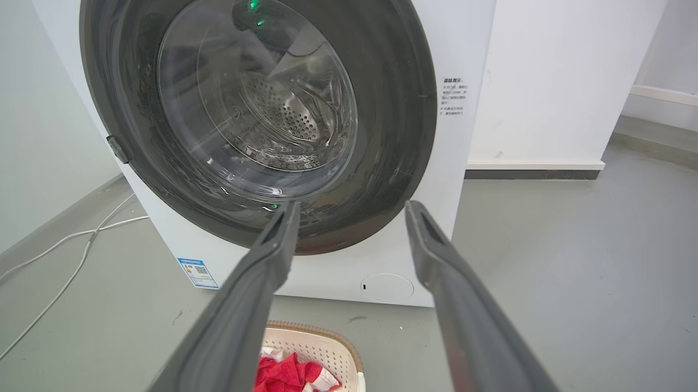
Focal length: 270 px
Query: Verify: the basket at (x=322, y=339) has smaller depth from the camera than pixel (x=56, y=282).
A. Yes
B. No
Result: A.
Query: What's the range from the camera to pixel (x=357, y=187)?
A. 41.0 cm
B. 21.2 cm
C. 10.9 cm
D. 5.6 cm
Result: A.
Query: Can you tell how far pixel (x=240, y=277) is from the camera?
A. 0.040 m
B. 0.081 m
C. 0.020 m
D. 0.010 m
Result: B.
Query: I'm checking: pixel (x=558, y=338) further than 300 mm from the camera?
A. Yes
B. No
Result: A.
